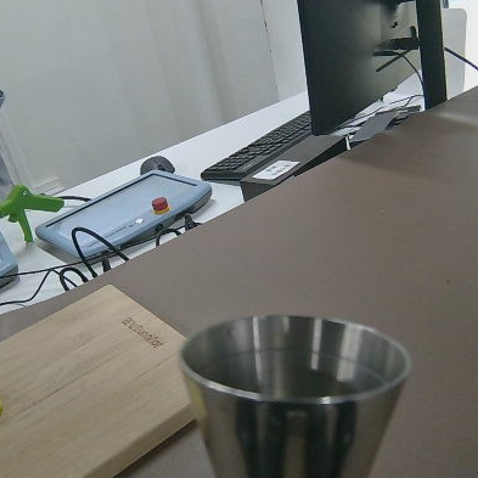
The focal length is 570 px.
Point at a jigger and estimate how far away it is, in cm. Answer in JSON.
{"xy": [293, 401], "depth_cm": 9.8}
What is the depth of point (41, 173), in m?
2.565
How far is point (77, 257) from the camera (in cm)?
97.9
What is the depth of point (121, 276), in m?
0.685
